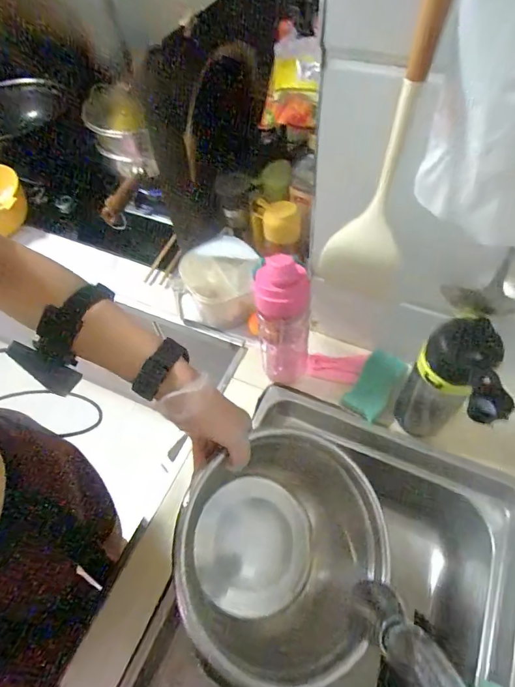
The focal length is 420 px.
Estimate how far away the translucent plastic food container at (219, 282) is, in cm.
76.6
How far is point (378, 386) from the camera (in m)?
0.666
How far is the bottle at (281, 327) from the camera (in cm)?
61.4
